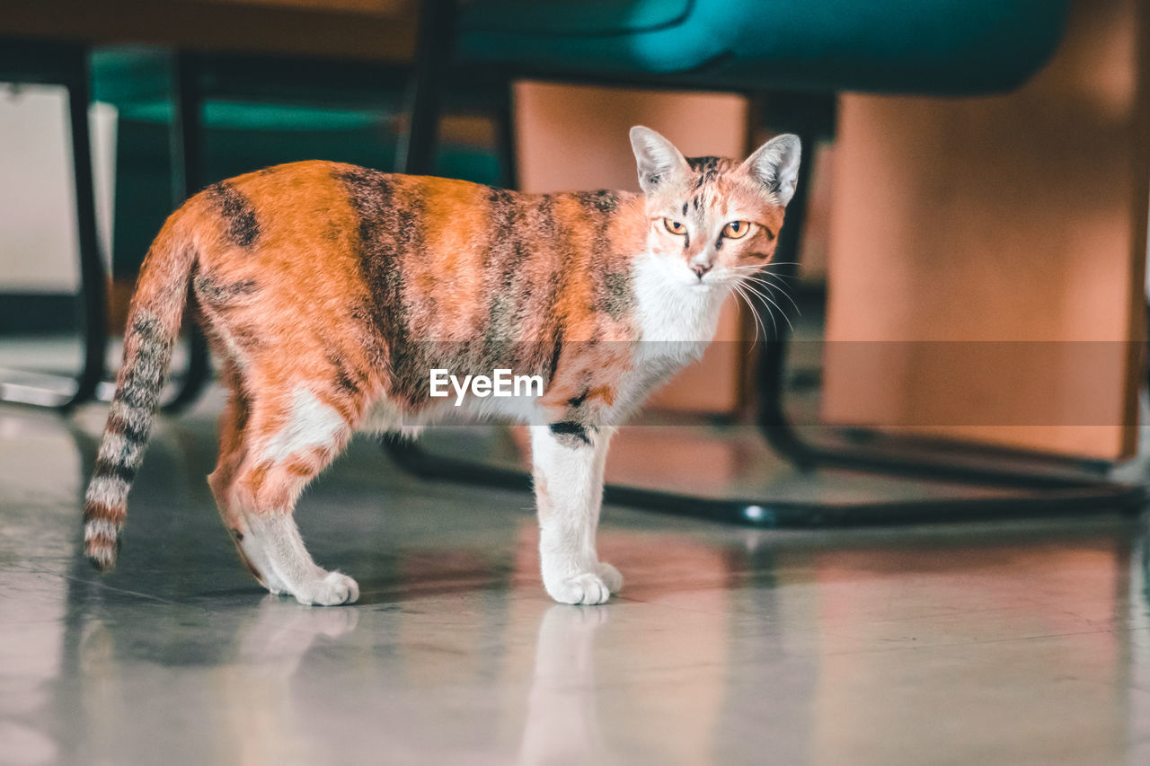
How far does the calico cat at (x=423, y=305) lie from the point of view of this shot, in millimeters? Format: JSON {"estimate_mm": 1277}
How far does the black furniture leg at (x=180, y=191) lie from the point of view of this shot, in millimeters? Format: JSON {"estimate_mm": 2147}
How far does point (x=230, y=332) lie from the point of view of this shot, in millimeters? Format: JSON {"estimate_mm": 1251}
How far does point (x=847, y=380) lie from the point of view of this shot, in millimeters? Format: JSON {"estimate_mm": 2134}
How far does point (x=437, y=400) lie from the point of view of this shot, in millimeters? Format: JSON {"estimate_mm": 1301}
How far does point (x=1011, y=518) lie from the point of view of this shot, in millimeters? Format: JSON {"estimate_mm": 1658}
